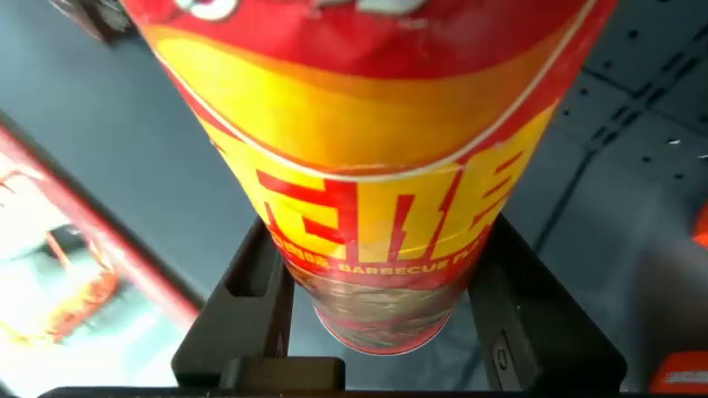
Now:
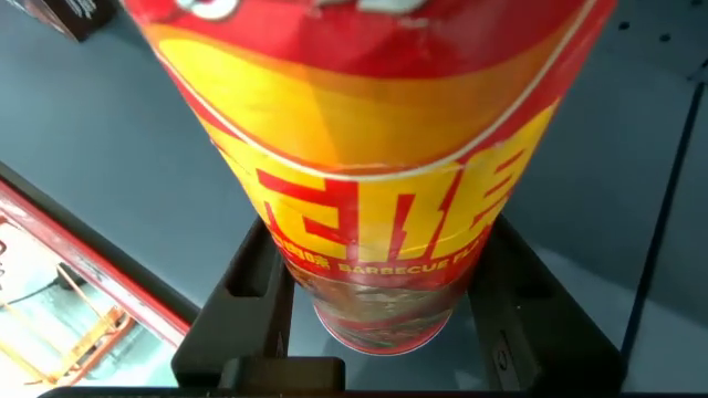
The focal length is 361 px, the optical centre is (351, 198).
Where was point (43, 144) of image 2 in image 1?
[70, 130]
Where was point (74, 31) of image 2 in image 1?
[107, 39]
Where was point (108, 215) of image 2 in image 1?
[117, 194]
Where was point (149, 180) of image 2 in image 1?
[153, 171]
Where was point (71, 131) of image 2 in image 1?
[93, 122]
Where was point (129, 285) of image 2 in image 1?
[128, 251]
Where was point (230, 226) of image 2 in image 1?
[212, 215]
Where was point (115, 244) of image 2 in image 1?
[120, 218]
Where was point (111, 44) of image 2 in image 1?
[134, 54]
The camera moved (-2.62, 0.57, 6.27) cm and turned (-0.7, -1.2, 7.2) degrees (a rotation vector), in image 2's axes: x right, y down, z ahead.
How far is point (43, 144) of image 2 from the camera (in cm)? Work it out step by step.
Same point in image 1: (70, 130)
Lens distortion: small
With the camera's turn undone = (70, 130) rotated by (0.7, 1.2, -7.2) degrees = (75, 161)
Parallax in x = 75 - 43 = 32 px
Pixels from centre = 75 - 351 = -276 px
Depth = (focal length * move right - pixels from centre * move ahead) / parallax = (361 * (-2.62) - (-276) * 6.27) / 32 = (-945.82 - (-1730.52)) / 32 = 784.7 / 32 = 24.5 cm
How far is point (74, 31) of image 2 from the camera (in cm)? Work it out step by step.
Same point in image 1: (107, 39)
Lens distortion: small
With the camera's turn undone = (107, 39) rotated by (0.7, 1.2, -7.2) degrees = (99, 67)
Parallax in y = 67 - 31 = 36 px
Pixels from centre = 67 - 198 = -131 px
Depth = (focal length * move down - pixels from centre * move ahead) / parallax = (361 * 0.57 - (-131) * 6.27) / 36 = (205.77 - (-821.37)) / 36 = 1027.14 / 36 = 28.5 cm
